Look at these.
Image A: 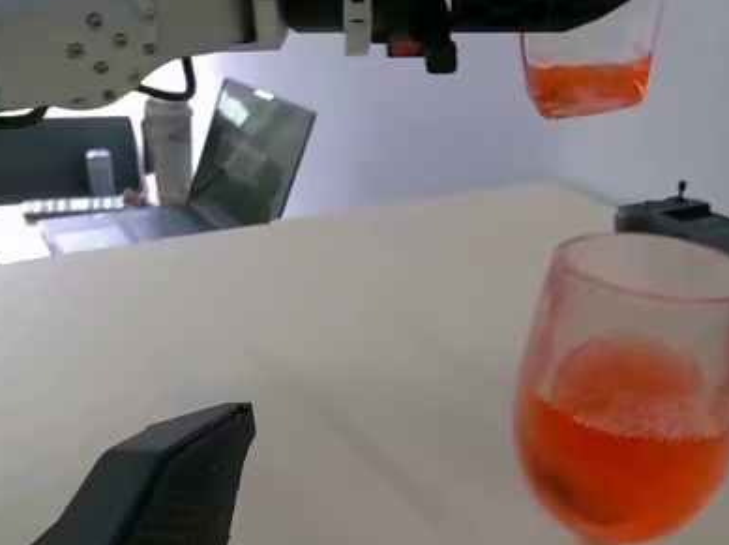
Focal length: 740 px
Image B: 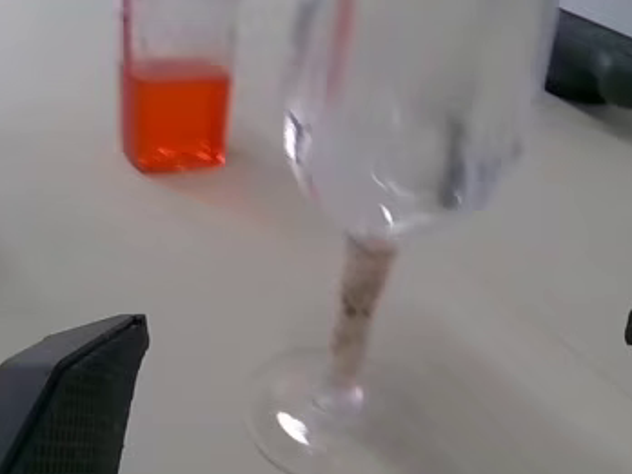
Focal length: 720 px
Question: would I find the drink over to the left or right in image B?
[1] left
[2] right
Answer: 1

